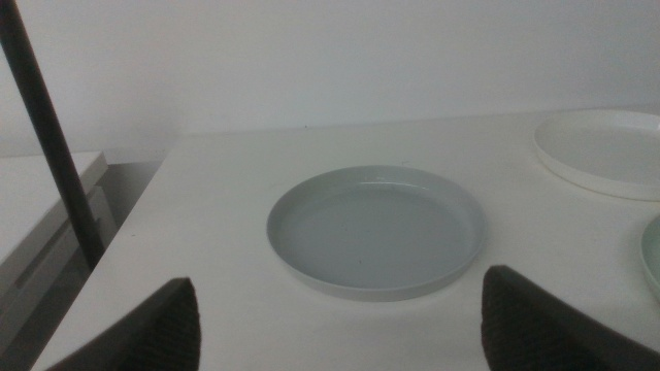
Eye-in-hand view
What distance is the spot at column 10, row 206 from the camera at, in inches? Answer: about 19.7 in
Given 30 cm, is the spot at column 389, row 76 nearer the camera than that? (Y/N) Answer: N
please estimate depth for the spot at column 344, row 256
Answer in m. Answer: about 0.381 m
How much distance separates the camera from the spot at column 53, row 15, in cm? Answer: about 55.2 cm
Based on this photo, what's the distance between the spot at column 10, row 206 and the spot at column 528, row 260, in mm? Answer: about 517 mm
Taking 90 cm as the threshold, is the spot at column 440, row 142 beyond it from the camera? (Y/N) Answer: N
